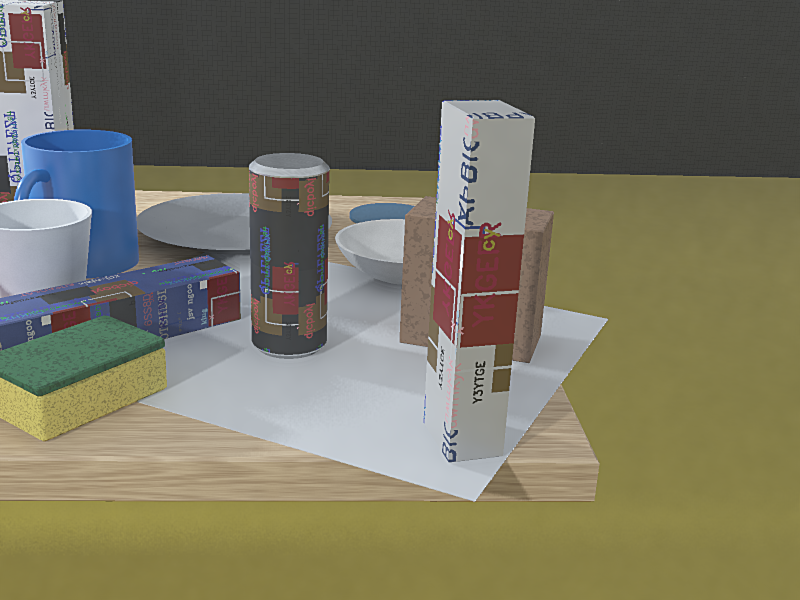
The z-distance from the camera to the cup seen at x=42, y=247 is 65.3 cm.
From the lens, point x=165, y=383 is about 60.3 cm away.
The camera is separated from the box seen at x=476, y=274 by 49.7 cm.
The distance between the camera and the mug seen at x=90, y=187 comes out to 75.8 cm.
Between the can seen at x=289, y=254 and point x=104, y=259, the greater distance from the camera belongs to point x=104, y=259.
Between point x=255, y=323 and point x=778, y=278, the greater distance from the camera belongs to point x=778, y=278.
